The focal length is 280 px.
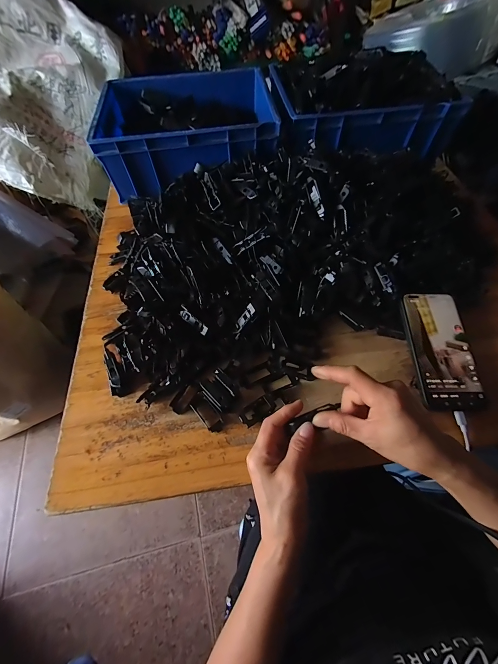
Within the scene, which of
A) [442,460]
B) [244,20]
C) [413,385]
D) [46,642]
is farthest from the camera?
[244,20]

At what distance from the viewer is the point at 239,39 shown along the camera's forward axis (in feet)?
4.692

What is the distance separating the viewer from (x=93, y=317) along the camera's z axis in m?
0.447

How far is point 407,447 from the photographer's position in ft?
0.814

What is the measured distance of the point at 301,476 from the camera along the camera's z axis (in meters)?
0.265

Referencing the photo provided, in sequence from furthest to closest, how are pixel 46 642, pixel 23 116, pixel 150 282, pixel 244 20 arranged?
pixel 244 20 > pixel 23 116 > pixel 46 642 > pixel 150 282

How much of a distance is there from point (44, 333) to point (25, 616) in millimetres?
834

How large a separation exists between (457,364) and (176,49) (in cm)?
197.6

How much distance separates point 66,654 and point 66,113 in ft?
6.069

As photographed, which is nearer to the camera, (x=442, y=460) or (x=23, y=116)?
(x=442, y=460)

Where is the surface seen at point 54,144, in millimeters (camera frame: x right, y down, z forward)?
(-787, -761, 1142)

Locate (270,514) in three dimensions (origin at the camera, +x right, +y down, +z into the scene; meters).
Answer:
(0.020, 0.168, 0.260)

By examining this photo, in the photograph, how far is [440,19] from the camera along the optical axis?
85.2 cm

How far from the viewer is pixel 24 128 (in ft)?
3.474

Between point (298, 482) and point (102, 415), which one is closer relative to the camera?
point (298, 482)

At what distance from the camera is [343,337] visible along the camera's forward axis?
417mm

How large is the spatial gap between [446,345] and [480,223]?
287 millimetres

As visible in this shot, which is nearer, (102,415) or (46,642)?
(102,415)

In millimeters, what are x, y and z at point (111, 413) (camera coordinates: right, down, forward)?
(-179, 106, 366)

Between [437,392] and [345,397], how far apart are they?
0.141 m

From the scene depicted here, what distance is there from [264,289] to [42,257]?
1210 millimetres

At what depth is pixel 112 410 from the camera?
36.8 centimetres

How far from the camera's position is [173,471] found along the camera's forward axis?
0.327 metres
